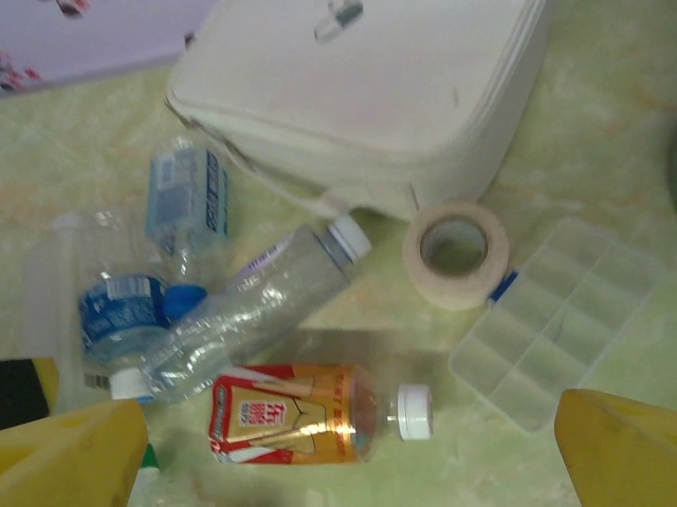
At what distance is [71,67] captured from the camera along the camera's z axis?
57.6cm

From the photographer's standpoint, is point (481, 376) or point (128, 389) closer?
point (481, 376)

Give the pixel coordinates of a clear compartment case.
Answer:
[562,327]

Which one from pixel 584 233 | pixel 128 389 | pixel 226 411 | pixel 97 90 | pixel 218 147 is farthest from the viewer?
pixel 97 90

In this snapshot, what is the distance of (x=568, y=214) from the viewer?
28.2 cm

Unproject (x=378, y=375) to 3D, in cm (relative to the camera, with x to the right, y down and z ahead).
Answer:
(2.5, 8.3, 28.3)

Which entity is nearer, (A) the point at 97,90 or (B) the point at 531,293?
(B) the point at 531,293

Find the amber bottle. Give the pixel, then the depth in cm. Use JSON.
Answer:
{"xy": [307, 417], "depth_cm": 22.9}

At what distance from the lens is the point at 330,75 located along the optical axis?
0.276 m

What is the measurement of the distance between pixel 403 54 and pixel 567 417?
240 mm

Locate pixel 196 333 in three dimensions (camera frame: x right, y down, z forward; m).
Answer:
(-0.099, 0.054, 0.279)

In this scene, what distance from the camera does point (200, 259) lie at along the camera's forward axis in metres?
0.326

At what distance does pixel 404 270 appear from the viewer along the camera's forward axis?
305mm

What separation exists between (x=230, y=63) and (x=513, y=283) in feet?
0.846

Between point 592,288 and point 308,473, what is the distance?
21.8 cm

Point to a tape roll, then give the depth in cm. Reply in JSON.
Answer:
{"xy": [457, 254], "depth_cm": 29.1}

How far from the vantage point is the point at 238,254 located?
0.358m

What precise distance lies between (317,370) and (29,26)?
1.945ft

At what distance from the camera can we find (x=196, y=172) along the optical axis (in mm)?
338

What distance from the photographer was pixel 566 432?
0.089m
